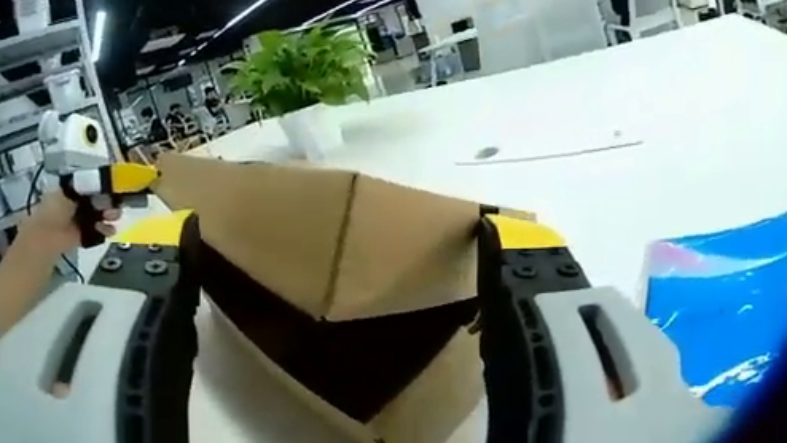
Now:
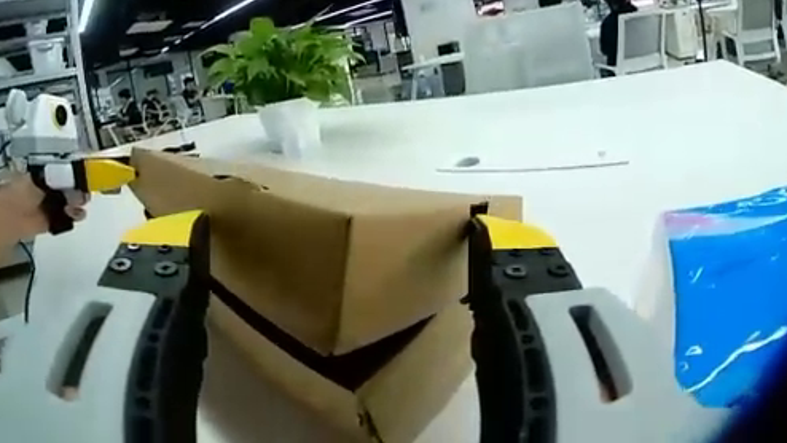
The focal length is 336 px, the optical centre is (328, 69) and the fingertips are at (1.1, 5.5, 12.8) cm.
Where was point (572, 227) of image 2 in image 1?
[586, 220]
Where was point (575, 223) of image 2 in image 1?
[589, 216]
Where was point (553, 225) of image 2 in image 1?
[568, 218]
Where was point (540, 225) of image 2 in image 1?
[550, 224]
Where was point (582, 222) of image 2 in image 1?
[596, 214]
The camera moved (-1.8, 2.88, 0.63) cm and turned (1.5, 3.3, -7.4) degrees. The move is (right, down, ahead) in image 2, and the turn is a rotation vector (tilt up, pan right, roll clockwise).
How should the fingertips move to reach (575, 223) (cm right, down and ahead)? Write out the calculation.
Match in image 1: (589, 216)
Lens distortion: large, but it has little effect on this depth
With the camera's turn undone = (589, 216) rotated by (-1.5, -3.3, 7.4) degrees = (542, 251)
Disparity in x = 542 - 575 = -33 px
Pixels from centre = 542 - 328 = 214 px
Depth = (focal length × move right - pixels from centre × move ahead) / disparity = (336 × (-1.8) - 214 × 0.63) / (-33) = (-604.8 - 134.82) / (-33) = -739.62 / (-33) = 22.4 cm
Right of the camera ≈ 23.0 cm
Down from the camera ≈ 14.3 cm
Offset = (right, down, depth) - fingertips = (23.0, 14.3, 22.4) - (1.1, 5.5, 12.8) = (21.9, 8.8, 9.6) cm
Between the fingers? no
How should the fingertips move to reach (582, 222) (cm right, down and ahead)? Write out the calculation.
Match in image 1: (596, 214)
Lens distortion: large, but it has little effect on this depth
With the camera's turn undone = (596, 214) rotated by (-1.5, -3.3, 7.4) degrees = (548, 250)
Disparity in x = 548 - 582 = -34 px
Pixels from centre = 548 - 328 = 220 px
Depth = (focal length × move right - pixels from centre × move ahead) / disparity = (336 × (-1.8) - 220 × 0.63) / (-34) = (-604.8 - 138.6) / (-34) = -743.4 / (-34) = 21.9 cm
Right of the camera ≈ 23.4 cm
Down from the camera ≈ 14.1 cm
Offset = (right, down, depth) - fingertips = (23.4, 14.1, 21.9) - (1.1, 5.5, 12.8) = (22.3, 8.6, 9.1) cm
Between the fingers? no
